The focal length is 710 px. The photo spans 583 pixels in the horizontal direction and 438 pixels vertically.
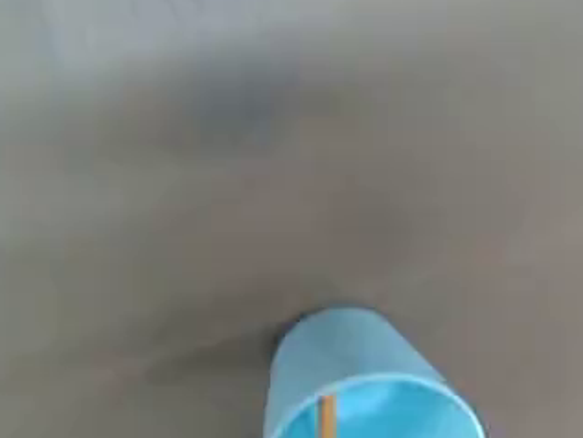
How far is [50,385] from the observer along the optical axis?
29.1 centimetres

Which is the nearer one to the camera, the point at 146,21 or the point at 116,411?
the point at 146,21

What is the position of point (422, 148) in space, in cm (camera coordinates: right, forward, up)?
(5.2, 28.1, 2.7)

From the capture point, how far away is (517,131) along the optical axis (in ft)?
0.928

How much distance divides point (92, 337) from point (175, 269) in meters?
0.043

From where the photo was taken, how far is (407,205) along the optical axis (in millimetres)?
286

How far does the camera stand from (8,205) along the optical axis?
0.893 feet

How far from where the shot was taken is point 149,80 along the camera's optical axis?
26.6 cm

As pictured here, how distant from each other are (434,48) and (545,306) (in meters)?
0.121

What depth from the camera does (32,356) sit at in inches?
11.32

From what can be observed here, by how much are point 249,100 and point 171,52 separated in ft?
0.102

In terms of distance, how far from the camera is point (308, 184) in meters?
0.281

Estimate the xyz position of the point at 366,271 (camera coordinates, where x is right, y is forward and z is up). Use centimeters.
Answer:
(3.1, 29.2, -2.2)

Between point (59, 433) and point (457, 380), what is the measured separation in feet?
0.562

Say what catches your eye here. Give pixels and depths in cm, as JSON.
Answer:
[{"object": "blue IKEA cup", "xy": [377, 437], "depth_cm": 28.9}]

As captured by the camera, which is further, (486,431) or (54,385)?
(486,431)

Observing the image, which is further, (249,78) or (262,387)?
(262,387)

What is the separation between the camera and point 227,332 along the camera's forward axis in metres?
0.292
